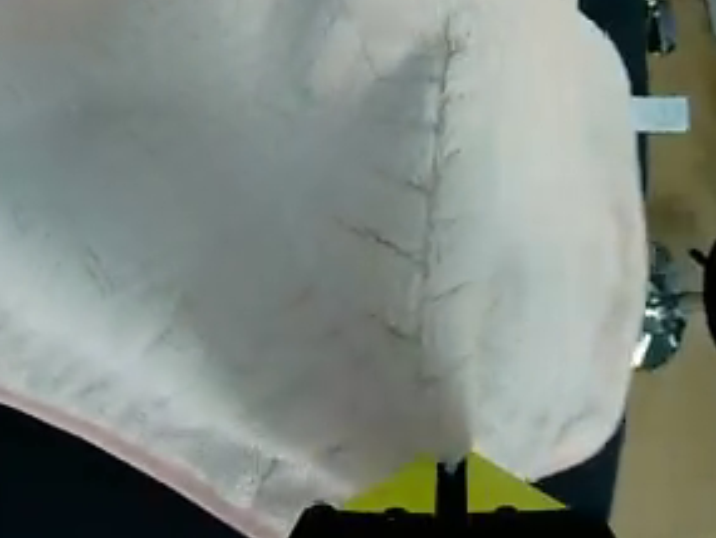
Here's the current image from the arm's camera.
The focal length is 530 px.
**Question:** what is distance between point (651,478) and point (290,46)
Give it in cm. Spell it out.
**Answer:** one hundred forty-six centimetres

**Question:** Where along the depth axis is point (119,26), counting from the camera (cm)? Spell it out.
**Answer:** eighteen centimetres

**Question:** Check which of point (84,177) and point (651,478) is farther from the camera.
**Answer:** point (651,478)

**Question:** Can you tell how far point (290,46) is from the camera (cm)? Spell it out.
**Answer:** eighteen centimetres

